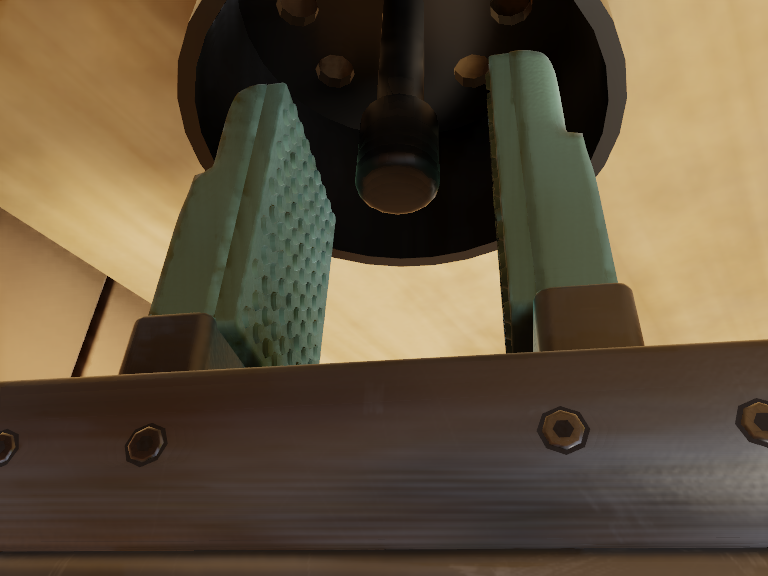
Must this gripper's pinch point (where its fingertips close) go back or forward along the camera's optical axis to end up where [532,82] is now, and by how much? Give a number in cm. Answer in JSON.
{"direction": "back", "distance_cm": 2.6}

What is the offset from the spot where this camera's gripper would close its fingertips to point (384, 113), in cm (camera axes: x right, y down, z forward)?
(-0.3, -0.6, -0.5)

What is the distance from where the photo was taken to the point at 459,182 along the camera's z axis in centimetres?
17.5

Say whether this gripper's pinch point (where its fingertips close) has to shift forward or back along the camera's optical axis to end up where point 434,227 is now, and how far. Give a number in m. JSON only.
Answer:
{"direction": "forward", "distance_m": 0.040}

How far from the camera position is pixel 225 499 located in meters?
0.064

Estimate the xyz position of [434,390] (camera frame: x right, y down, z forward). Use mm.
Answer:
(5, 11, 67)

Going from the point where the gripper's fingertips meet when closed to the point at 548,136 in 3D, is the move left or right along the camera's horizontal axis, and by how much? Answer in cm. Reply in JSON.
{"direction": "right", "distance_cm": 2.1}

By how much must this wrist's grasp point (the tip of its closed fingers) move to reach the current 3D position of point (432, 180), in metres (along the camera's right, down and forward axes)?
(0.006, 0.008, -0.008)

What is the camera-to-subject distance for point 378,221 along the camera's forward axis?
0.171m

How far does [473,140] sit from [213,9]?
3.50 inches

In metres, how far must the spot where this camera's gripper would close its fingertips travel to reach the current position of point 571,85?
0.051

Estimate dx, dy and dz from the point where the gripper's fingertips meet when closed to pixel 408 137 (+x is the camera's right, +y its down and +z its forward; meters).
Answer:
(0.001, 0.000, -0.009)

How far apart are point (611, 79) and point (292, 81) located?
0.295ft

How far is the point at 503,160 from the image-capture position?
9.5 cm

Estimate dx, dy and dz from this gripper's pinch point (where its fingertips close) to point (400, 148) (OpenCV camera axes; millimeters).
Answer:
(0, 2, -12)

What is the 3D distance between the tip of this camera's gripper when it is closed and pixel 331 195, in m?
0.046

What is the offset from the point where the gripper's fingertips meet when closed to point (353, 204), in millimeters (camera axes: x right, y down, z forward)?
(-11, 5, 44)

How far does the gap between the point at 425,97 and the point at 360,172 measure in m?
0.069

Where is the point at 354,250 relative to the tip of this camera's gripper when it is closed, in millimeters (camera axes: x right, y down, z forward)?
(-11, 18, 35)

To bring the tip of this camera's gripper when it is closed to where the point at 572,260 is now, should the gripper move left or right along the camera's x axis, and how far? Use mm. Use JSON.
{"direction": "right", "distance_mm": 20}
